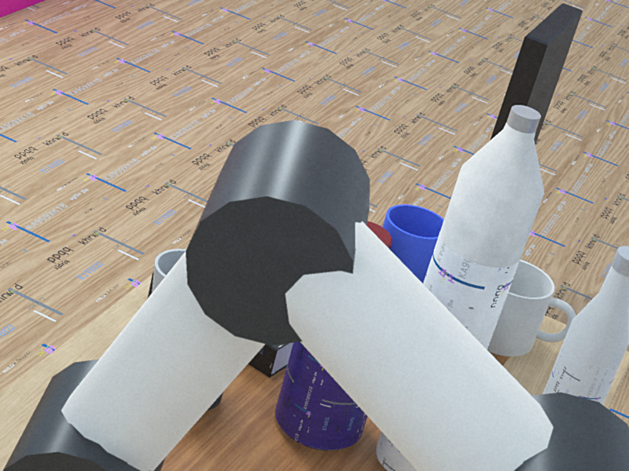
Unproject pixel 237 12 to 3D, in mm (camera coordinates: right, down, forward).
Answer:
(-251, -725, 4248)

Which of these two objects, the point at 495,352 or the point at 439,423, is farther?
the point at 495,352

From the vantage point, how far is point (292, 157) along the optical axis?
82.1 cm

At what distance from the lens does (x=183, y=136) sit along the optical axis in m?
3.407

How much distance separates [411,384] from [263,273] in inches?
4.45

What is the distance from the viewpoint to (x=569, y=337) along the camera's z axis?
1.309 meters

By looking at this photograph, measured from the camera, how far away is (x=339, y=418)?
4.082ft

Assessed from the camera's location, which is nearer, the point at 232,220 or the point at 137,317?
the point at 232,220

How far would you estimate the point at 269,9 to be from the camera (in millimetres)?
4339

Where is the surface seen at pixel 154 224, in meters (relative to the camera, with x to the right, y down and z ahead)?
(-0.365, -0.024, 2.994)

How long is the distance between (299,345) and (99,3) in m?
2.997

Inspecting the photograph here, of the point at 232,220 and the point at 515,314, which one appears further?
the point at 515,314

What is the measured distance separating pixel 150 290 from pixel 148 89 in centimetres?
225.2

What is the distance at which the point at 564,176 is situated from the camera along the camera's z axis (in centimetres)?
374.2

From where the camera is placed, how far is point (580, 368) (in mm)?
1301

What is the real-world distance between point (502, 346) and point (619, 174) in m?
2.475

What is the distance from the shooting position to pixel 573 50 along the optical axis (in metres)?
4.683
